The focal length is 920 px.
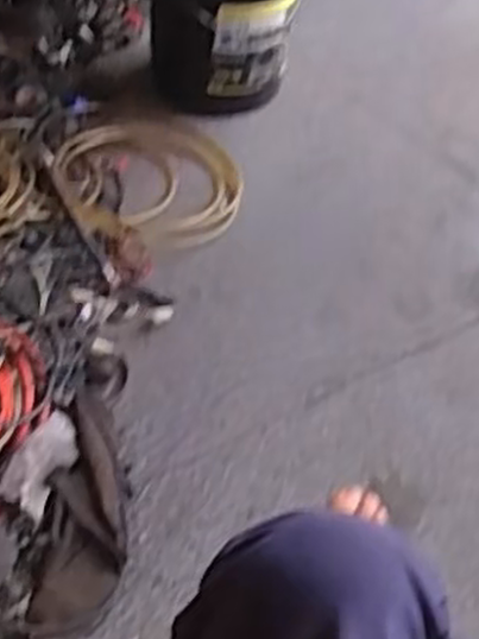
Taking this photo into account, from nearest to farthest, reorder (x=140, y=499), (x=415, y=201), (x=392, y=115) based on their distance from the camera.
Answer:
(x=140, y=499) < (x=415, y=201) < (x=392, y=115)

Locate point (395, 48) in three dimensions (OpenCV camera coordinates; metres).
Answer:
(0.309, -0.546, 1.968)

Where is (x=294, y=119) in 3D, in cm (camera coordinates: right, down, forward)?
(9.9, -37.7, 180.7)

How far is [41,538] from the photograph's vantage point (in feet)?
3.60

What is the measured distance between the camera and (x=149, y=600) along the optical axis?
1.07 metres

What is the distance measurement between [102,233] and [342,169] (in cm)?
47.6

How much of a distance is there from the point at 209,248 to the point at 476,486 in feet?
1.88

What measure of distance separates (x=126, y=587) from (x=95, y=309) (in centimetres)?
46.5

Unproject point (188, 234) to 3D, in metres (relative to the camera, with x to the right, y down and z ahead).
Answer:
(-0.087, -0.140, 1.547)

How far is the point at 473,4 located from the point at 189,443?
1.32m

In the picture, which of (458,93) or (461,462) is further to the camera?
(458,93)

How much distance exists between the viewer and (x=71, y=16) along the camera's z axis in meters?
1.98

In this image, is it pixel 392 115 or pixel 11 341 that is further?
pixel 392 115

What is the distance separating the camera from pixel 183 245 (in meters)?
1.54

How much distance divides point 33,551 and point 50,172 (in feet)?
2.33

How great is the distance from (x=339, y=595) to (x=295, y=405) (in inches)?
37.60

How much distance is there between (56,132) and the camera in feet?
5.36

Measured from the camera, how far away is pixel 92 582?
1.08 m

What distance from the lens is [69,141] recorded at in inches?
65.01

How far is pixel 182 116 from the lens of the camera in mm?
1787

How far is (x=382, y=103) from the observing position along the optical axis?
73.03 inches

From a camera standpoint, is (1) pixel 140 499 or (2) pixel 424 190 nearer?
(1) pixel 140 499

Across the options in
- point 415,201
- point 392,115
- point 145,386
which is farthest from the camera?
point 392,115
